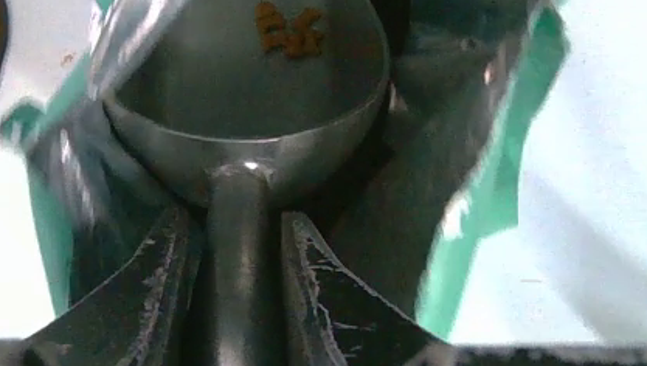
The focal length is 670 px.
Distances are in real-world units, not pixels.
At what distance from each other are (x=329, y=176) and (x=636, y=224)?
361 mm

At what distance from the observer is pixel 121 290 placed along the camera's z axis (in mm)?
96

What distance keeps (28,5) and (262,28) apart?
36.1 centimetres

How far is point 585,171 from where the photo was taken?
0.47 metres

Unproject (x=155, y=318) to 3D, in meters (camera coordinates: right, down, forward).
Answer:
(-0.022, 0.018, 0.087)

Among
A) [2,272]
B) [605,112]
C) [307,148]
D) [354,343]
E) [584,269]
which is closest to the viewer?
[354,343]

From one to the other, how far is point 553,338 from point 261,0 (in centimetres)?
32.5

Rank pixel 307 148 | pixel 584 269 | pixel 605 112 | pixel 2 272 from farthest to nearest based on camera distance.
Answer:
pixel 605 112
pixel 584 269
pixel 2 272
pixel 307 148

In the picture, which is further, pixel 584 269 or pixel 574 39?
pixel 574 39

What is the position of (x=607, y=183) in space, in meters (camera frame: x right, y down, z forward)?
(0.187, 0.000, 0.467)

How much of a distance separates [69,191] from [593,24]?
450 mm

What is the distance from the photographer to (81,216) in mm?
164

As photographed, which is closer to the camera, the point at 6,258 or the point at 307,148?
the point at 307,148

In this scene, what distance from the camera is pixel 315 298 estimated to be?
3.82 inches

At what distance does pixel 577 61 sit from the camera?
49.7 cm

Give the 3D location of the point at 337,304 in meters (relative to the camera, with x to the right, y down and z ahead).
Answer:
(0.002, 0.017, 0.095)

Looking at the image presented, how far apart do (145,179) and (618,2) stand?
463 mm

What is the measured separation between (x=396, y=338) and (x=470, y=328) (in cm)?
36.6

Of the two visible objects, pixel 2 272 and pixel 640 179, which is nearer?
pixel 2 272

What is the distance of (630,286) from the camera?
17.59 inches

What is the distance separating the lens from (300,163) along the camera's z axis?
0.512 feet

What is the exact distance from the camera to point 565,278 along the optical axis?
44.3cm

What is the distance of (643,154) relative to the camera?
18.79 inches
